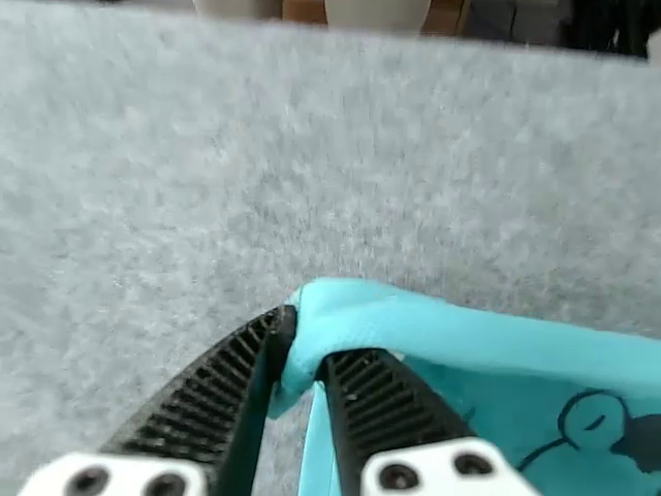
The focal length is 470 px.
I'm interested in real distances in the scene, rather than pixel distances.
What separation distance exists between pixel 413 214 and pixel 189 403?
0.175 meters

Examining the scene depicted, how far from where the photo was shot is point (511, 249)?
0.759ft

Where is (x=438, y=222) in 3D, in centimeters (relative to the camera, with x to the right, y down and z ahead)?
(6.1, -1.1, 24.0)

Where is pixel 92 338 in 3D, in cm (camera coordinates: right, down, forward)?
(-11.4, 4.8, 23.8)

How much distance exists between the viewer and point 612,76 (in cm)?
25.7

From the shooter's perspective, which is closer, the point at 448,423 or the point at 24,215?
the point at 448,423

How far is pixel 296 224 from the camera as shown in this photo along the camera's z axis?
24.8cm

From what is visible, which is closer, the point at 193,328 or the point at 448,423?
the point at 448,423

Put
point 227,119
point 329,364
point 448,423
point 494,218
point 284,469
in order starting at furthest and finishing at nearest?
1. point 227,119
2. point 494,218
3. point 284,469
4. point 329,364
5. point 448,423

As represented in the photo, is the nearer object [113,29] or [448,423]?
[448,423]

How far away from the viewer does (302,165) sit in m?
0.260

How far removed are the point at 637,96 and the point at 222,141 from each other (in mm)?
228

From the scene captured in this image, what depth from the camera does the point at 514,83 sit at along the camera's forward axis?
0.263 m

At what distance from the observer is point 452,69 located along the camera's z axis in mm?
271

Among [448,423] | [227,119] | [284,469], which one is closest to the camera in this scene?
[448,423]

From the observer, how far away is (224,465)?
7.8cm

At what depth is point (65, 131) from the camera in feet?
0.944

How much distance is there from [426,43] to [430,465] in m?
0.260

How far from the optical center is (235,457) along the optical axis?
85 mm

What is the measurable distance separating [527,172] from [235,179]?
6.11 inches

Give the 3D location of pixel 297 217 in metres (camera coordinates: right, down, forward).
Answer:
(-0.011, -0.014, 0.249)

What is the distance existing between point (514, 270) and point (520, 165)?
57 mm

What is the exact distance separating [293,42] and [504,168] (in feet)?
0.487
